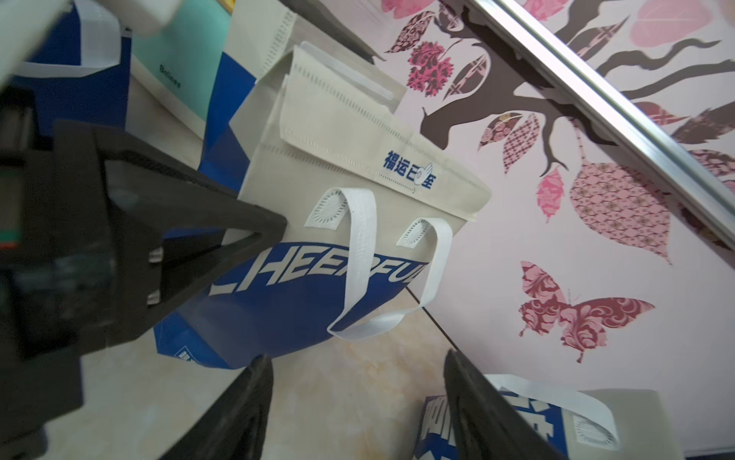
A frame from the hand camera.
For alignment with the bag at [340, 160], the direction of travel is left.
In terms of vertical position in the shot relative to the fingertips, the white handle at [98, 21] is further up.
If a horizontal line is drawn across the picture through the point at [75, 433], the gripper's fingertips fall above it.
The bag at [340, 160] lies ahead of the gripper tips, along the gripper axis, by 7.9 cm.
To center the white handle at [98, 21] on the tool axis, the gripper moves 22.1 cm to the left and 13.1 cm up.
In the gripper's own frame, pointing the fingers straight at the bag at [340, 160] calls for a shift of 1.1 cm to the left and 5.2 cm up.
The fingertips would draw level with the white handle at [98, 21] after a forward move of 19.9 cm.
